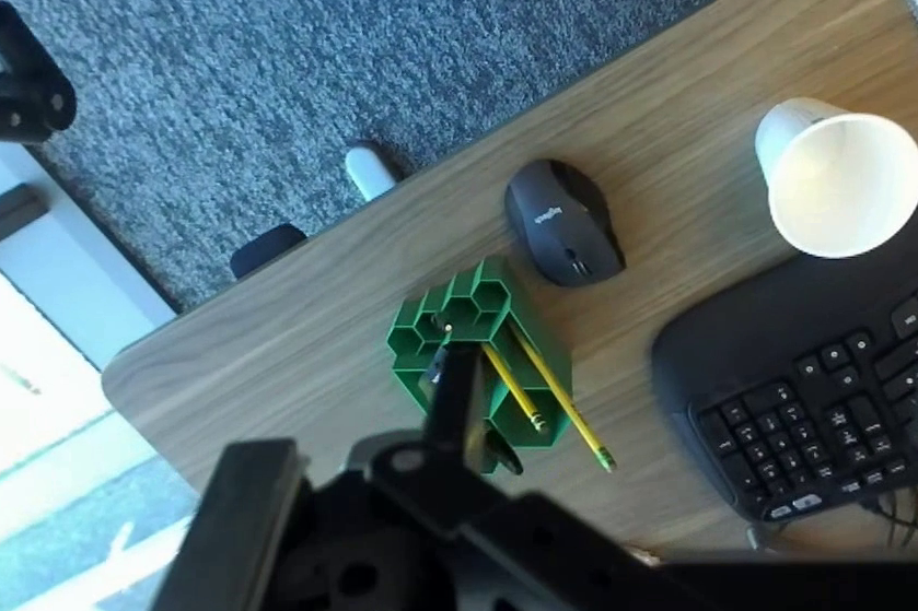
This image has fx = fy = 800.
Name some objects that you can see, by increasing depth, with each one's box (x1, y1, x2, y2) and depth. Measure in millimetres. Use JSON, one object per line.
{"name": "black computer mouse", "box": [506, 160, 626, 287], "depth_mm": 556}
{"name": "green pen holder", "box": [387, 256, 572, 449], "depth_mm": 582}

